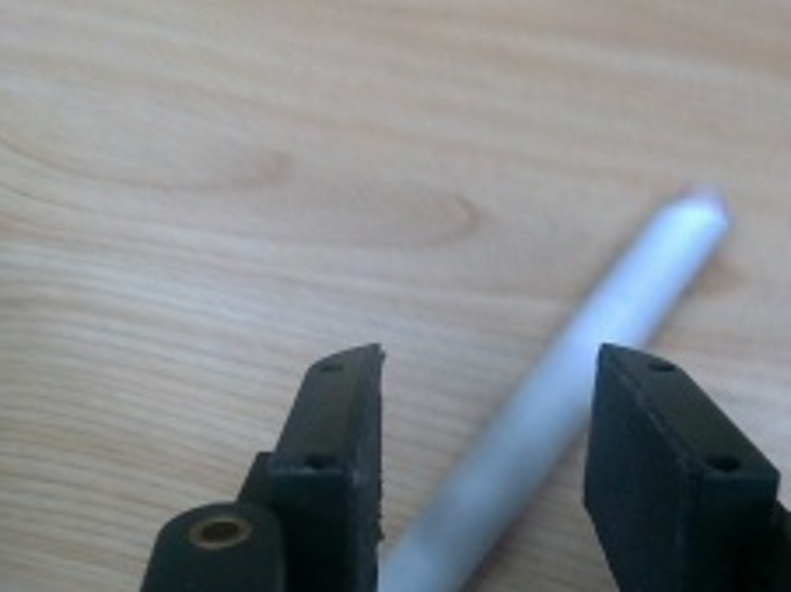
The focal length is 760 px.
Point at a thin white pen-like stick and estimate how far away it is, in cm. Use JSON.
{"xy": [498, 474], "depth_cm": 12.8}
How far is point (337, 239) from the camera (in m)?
0.153
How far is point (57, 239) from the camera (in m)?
0.157
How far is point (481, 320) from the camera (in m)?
0.145
